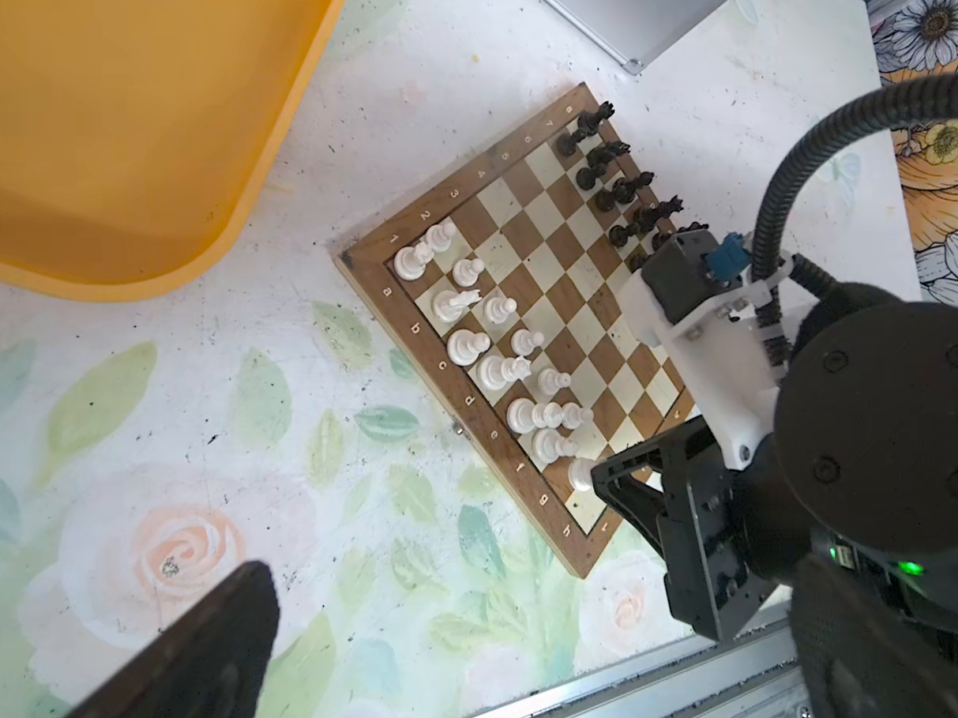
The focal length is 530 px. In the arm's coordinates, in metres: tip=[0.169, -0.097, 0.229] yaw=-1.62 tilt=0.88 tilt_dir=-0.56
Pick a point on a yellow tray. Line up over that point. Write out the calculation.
Yellow tray: at (69, 5)
Where the gripper would land: (311, 499)
Offset right in the picture ≈ -0.135 m
Offset up in the picture ≈ 0.218 m
Picture right, in the arm's axes = (cos(yaw), sin(yaw)) = (cos(-1.62), sin(-1.62)) = (-0.049, -0.999)
Picture up, in the arm's axes = (-sin(yaw), cos(yaw)) = (0.999, -0.049)
Move = offset right × picture right + offset up × picture up = -0.135 × (-0.049, -0.999) + 0.218 × (0.999, -0.049) = (0.224, 0.124) m
Target = tip + move = (0.169, -0.097) + (0.224, 0.124) = (0.393, 0.027) m
Distance to move = √(0.224² + 0.124²) = 0.256 m
Already lined up (within 0.02 m)? 0.256 ≥ 0.02, so no
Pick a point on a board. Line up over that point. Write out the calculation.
Board: at (517, 206)
Where the gripper would land: (311, 499)
Offset right in the picture ≈ 0.110 m
Offset up in the picture ≈ 0.172 m
Picture right, in the arm's axes = (cos(yaw), sin(yaw)) = (cos(-1.62), sin(-1.62)) = (-0.049, -0.999)
Picture up, in the arm's axes = (-sin(yaw), cos(yaw)) = (0.999, -0.049)
Move = offset right × picture right + offset up × picture up = 0.110 × (-0.049, -0.999) + 0.172 × (0.999, -0.049) = (0.166, -0.118) m
Target = tip + move = (0.169, -0.097) + (0.166, -0.118) = (0.335, -0.215) m
Distance to move = √(0.166² + (-0.118)²) = 0.204 m
Already lined up (within 0.02 m)? 0.204 ≥ 0.02, so no
